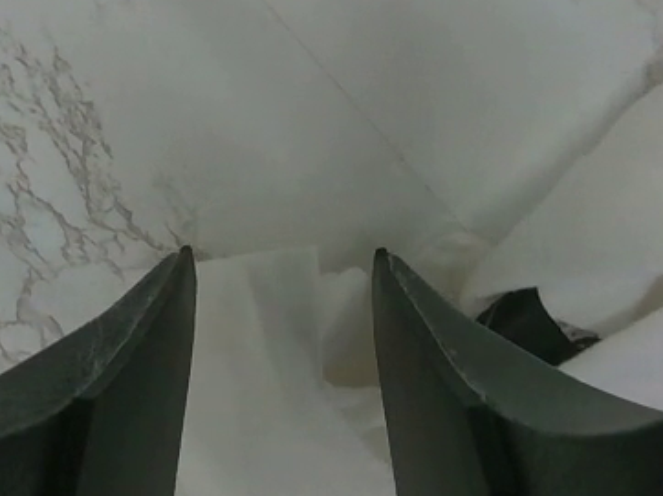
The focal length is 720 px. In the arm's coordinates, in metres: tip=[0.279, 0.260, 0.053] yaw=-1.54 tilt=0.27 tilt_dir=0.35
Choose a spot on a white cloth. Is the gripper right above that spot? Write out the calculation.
White cloth: pixel (284, 469)
Going straight down, the gripper lands at: (296, 161)
Error right in the image: about -0.002 m
Error up in the image: about -0.101 m
Image right, in the arm's axes = (cos(yaw), sin(yaw)) = (cos(-1.54), sin(-1.54)) = (0.031, -1.000)
Image up, in the arm's axes = (-sin(yaw), cos(yaw)) = (1.000, 0.031)
Move = error right * image right + error up * image up = -0.002 * (0.031, -1.000) + (-0.101) * (1.000, 0.031) = (-0.101, -0.001) m
New position = tip + move = (0.279, 0.260) + (-0.101, -0.001) = (0.178, 0.259) m
Length of the move = sqrt((-0.101)^2 + (-0.001)^2) = 0.101 m
Lined up (within 0.02 m)? 0.101 >= 0.02, so no
